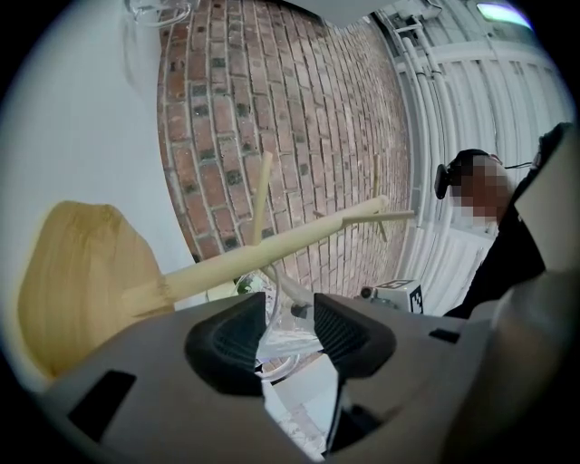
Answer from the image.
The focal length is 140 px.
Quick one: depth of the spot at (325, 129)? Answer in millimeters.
The depth is 451 millimeters.
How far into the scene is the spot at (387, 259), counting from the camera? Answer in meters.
Roughly 1.187 meters.
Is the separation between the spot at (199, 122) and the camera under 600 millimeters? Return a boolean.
true
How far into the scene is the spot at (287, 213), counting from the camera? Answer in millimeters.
Looks like 463 millimeters.
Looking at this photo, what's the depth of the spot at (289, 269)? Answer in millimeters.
I'd estimate 532 millimeters.
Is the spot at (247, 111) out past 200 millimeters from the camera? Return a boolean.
true
